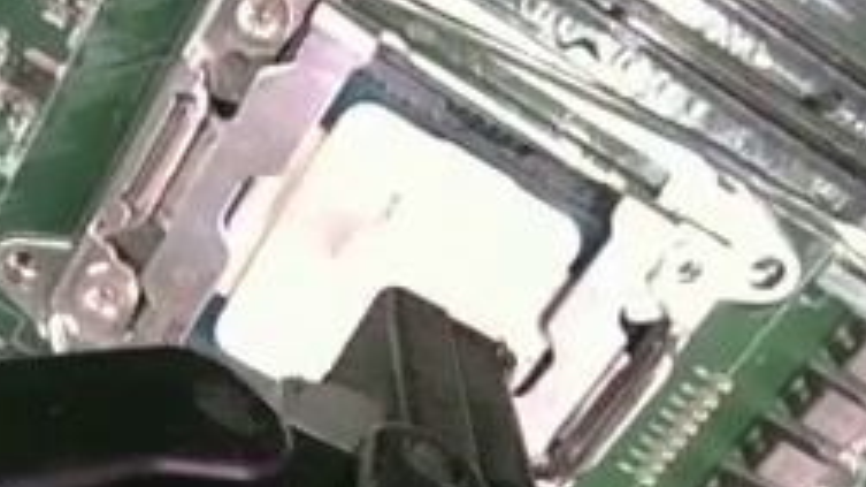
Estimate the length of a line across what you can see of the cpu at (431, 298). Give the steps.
Physical size ≈ 4.4 cm
Edges: (266, 208), (530, 352)
Apparent size = √((530 - 266)² + (352 - 208)²) = 301 px
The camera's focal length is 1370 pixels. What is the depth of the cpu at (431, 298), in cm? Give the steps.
Depth = focal length × physical size / apparent size = 1370 × 4.4 / 301 = 20.0 cm
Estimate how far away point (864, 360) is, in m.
0.203
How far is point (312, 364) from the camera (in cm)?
20.3
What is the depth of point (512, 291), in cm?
19.7
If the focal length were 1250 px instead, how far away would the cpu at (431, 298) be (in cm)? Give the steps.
Depth = focal length × physical size / apparent size = 1250 × 4.4 / 301 = 18.3 cm
